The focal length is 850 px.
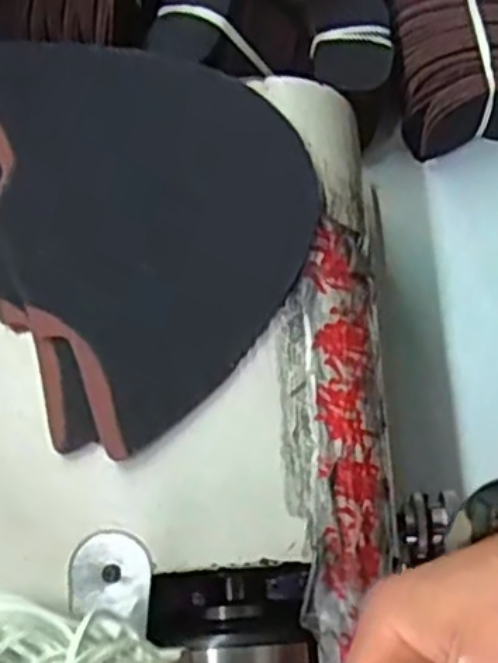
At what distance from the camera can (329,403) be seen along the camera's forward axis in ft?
1.197

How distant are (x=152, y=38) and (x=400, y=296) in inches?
7.87

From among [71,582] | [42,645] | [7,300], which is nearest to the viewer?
[42,645]

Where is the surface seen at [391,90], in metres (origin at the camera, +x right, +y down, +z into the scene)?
(0.087, -0.142, 0.536)

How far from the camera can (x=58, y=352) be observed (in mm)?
373

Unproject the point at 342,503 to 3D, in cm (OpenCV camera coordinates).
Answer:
(3.9, 7.3, 35.2)

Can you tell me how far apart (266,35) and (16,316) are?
217 millimetres

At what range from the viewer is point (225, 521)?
351mm

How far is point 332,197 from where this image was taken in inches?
15.70

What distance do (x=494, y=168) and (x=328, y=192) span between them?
0.195m

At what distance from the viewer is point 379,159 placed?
550 mm

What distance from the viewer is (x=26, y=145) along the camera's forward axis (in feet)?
1.327

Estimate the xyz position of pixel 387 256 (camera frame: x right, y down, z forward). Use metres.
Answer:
(0.086, -0.045, 0.537)

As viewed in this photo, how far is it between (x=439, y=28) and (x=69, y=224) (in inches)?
10.55

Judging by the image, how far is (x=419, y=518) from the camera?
1.431 ft

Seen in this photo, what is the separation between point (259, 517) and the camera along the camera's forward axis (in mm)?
350

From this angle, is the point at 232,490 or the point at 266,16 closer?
the point at 232,490

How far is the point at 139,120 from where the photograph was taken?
405mm

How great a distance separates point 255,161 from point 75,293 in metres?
0.100

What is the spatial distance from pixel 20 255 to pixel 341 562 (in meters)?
0.194

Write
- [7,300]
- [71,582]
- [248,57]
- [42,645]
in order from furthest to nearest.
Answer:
[248,57]
[7,300]
[71,582]
[42,645]

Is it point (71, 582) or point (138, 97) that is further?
point (138, 97)

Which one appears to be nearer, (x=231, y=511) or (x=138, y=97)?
(x=231, y=511)
